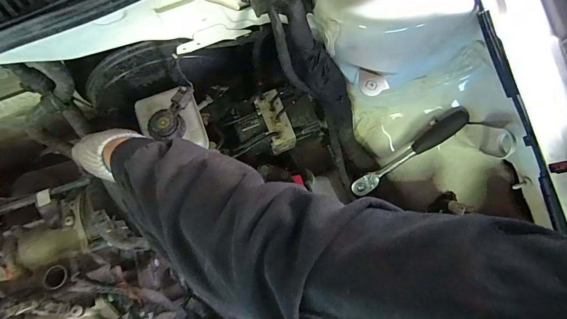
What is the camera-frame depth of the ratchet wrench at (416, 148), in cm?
51.0
